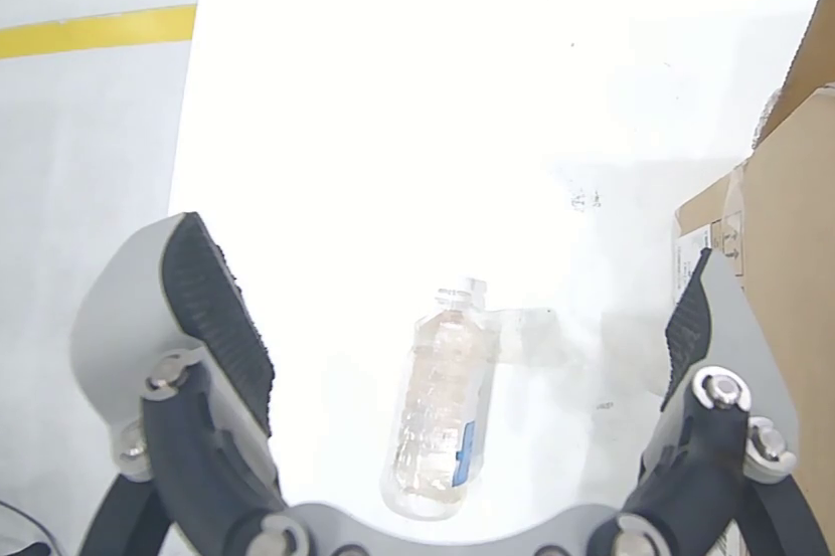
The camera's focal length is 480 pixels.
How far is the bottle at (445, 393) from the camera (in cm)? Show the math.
Physical span ≈ 21.0 cm
Edge pixels: (418, 519), (471, 278)
Span in the image = √((471 - 418)² + (519 - 278)²) = 247 px
Depth = focal length × physical span / span in the image = 480 × 21.0 / 247 = 40.8 cm
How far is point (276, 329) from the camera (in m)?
0.44
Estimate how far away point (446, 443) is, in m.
0.40
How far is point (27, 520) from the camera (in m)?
1.15
